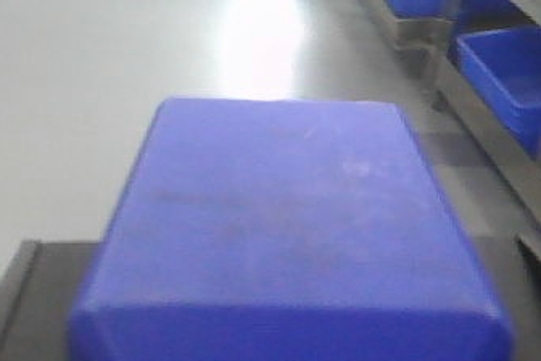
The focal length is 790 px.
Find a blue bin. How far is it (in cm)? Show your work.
Location: (290, 319)
Edges: (79, 293), (493, 293)
Span in the image = 493 - 79 = 414 px
Physical span ≈ 4.0 cm
Depth = focal length × physical span / span in the image = 790 × 4.0 / 414 = 7.6 cm
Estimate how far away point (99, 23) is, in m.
2.61
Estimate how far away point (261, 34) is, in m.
2.68
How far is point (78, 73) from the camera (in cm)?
228.4
